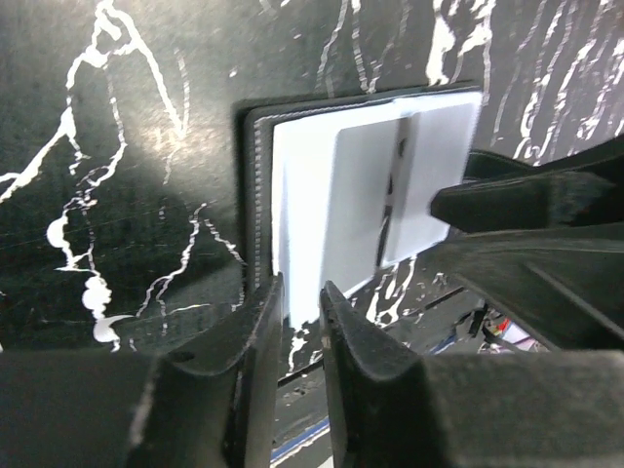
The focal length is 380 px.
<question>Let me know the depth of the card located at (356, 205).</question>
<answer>around 17.3 cm</answer>
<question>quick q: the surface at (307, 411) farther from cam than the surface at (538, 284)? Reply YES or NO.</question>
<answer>YES</answer>
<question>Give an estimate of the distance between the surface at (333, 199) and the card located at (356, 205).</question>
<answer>around 1.6 cm</answer>
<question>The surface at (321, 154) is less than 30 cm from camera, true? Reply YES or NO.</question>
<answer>YES</answer>
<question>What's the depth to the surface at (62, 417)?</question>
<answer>around 3.0 cm</answer>
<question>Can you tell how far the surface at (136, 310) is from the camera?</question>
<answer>around 14.1 cm</answer>
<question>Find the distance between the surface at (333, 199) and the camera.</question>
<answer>around 16.1 cm</answer>
